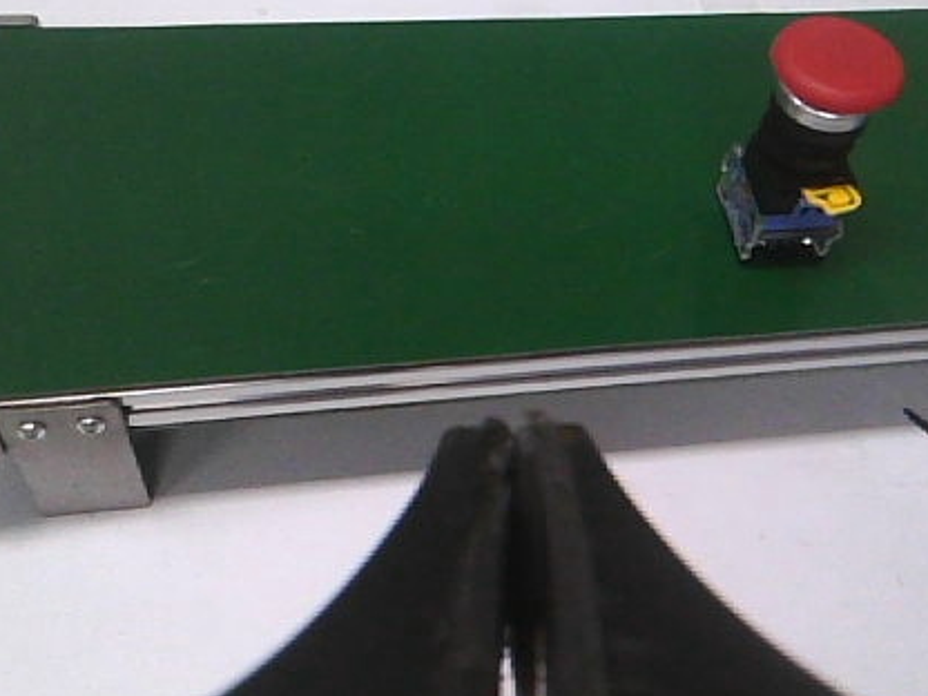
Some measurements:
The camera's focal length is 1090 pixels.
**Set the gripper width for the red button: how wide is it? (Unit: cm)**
About 3.7 centimeters.

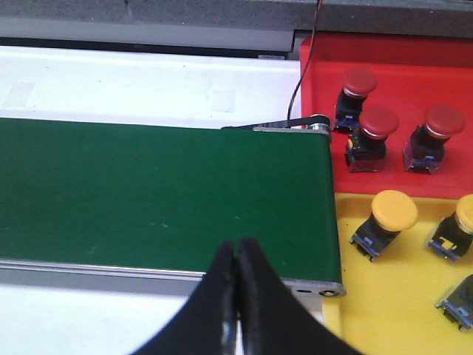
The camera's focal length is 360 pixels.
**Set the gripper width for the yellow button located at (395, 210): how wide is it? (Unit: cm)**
About 3.6 centimeters.

